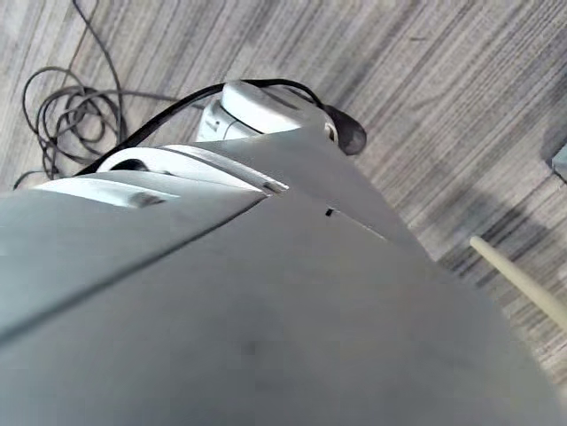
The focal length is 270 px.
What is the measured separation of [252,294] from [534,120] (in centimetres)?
74.3

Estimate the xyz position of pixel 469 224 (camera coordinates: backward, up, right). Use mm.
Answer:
(-546, -12, 358)

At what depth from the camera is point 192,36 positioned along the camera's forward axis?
1.836 ft

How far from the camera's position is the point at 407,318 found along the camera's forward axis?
6.9cm

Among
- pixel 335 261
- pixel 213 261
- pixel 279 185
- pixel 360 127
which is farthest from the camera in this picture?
pixel 360 127

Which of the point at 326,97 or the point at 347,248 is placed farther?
the point at 326,97

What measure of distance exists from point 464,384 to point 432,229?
543 millimetres

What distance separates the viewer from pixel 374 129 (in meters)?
0.545

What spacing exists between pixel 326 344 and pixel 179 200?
50 mm

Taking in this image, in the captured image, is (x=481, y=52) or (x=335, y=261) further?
(x=481, y=52)

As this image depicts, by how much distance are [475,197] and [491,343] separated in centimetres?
57.4

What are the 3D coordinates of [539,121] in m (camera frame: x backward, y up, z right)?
(-0.550, 0.199, 0.505)

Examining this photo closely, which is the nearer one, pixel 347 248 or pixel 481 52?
pixel 347 248

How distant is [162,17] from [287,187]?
667mm

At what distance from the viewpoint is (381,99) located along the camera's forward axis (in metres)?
0.547

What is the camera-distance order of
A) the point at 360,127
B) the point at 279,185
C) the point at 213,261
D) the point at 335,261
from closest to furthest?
the point at 213,261 < the point at 335,261 < the point at 279,185 < the point at 360,127

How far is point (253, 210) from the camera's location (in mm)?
78

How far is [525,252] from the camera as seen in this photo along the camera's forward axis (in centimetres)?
54.6

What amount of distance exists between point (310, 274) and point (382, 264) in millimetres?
33

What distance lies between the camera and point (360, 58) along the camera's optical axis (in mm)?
550

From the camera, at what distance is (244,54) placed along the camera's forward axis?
55.0 centimetres

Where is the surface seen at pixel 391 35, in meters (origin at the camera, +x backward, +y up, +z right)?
(-0.552, 0.373, 0.202)

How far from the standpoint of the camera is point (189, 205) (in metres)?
0.069
